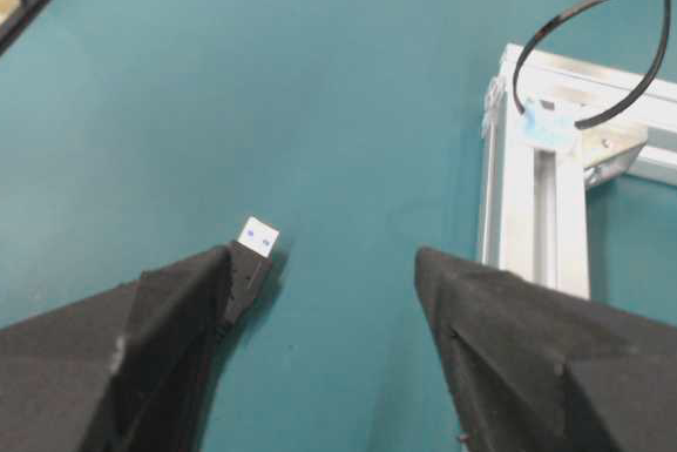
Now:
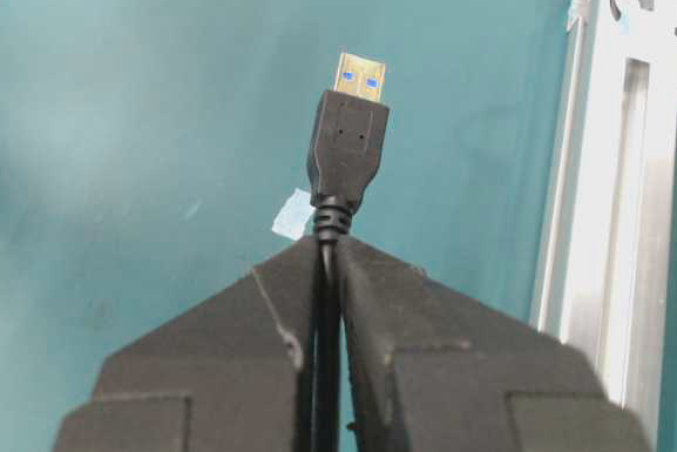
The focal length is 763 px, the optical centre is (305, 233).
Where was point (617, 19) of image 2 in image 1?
[522, 113]
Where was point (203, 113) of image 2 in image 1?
[149, 201]
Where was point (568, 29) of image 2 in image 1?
[483, 137]
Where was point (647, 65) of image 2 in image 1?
[552, 155]
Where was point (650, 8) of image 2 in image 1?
[551, 109]
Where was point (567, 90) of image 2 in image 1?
[486, 183]
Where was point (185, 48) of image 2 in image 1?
[134, 147]
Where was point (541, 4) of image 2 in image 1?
[458, 117]
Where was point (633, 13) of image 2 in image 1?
[536, 111]
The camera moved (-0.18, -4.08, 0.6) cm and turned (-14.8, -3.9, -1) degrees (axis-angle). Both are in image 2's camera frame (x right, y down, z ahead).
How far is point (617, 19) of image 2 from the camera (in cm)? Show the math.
In image 1: (522, 113)
Lens distortion: small
Corrected for the turn = (522, 113) rotated by (14.8, 3.9, 1) degrees = (604, -103)
Shift in y = -103 - 19 = -122 px
Pixels from centre = -103 - 233 = -336 px
Depth = (focal length * move down - pixels from centre * move ahead) / shift = (763 * (-4.08) - (-336) * 0.6) / (-122) = (-3113.04 - (-201.6)) / (-122) = -2911.44 / (-122) = 23.9 cm
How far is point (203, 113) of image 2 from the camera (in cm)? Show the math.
In image 1: (149, 201)
Lens distortion: small
Corrected for the turn = (149, 201) rotated by (14.8, 3.9, 1) degrees = (199, -4)
Shift in y = -4 - 113 = -117 px
Pixels from centre = -4 - 233 = -237 px
Depth = (focal length * move down - pixels from centre * move ahead) / shift = (763 * (-4.08) - (-237) * 0.6) / (-117) = (-3113.04 - (-142.2)) / (-117) = -2970.84 / (-117) = 25.4 cm
